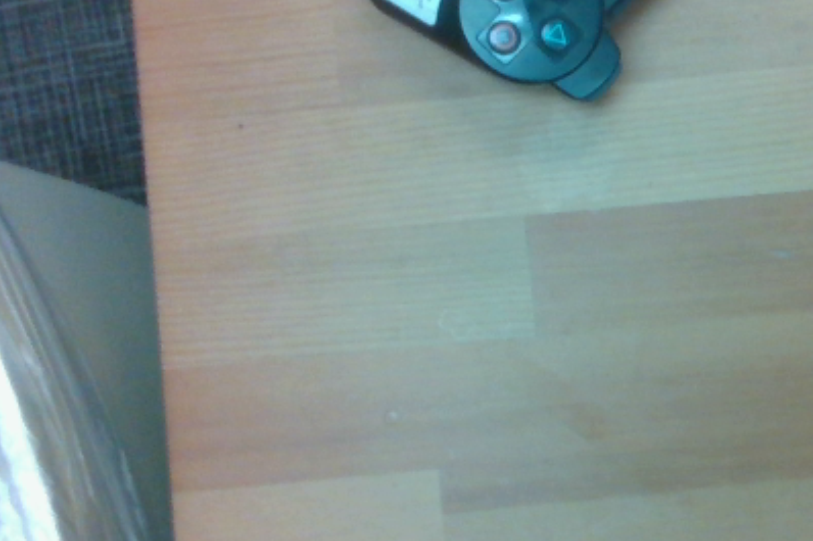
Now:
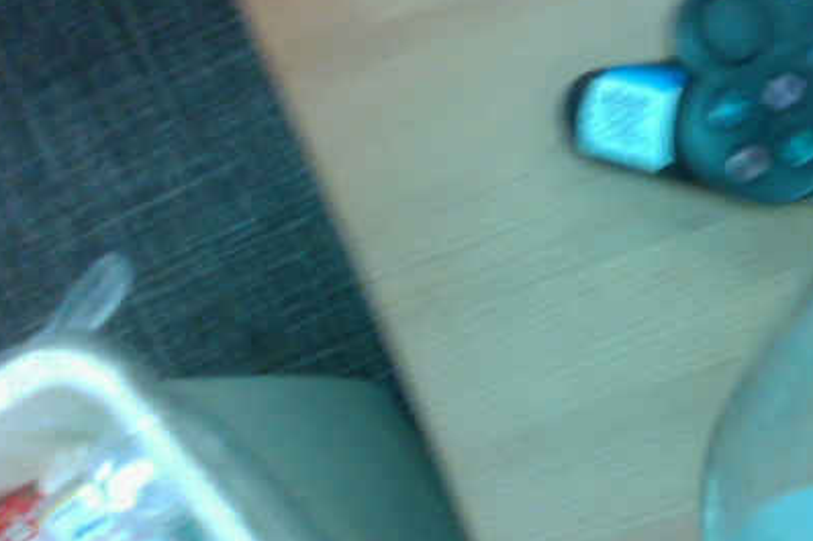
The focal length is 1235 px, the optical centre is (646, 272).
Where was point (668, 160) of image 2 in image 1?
[441, 18]
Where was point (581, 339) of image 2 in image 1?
[326, 168]
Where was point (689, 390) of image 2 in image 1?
[412, 242]
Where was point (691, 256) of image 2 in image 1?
[449, 121]
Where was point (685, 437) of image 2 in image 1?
[396, 283]
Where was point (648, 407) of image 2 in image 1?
[370, 246]
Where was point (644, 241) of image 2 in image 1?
[410, 96]
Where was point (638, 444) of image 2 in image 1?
[351, 277]
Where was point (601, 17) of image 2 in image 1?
out of view
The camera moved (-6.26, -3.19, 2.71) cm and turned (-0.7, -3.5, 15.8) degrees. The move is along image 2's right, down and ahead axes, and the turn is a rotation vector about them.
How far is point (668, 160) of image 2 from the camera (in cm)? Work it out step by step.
In image 1: (441, 18)
Lens distortion: small
With the camera's turn undone = (441, 18) rotated by (0.7, 3.5, -15.8) degrees = (454, 60)
Disparity in x = 454 - 668 = -214 px
Pixels from centre = 454 - 646 = -192 px
Depth = (focal length * move right - pixels from centre * move ahead) / disparity = (1235 * (-6.26) - (-192) * 2.71) / (-214) = (-7731.1 - (-520.32)) / (-214) = -7210.78 / (-214) = 33.7 cm
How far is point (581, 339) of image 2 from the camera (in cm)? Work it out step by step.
In image 1: (326, 168)
Lens distortion: small
With the camera's turn undone = (326, 168) rotated by (0.7, 3.5, -15.8) degrees = (386, 234)
Disparity in x = 386 - 581 = -195 px
Pixels from centre = 386 - 646 = -260 px
Depth = (focal length * move right - pixels from centre * move ahead) / disparity = (1235 * (-6.26) - (-260) * 2.71) / (-195) = (-7731.1 - (-704.6)) / (-195) = -7026.5 / (-195) = 36.0 cm
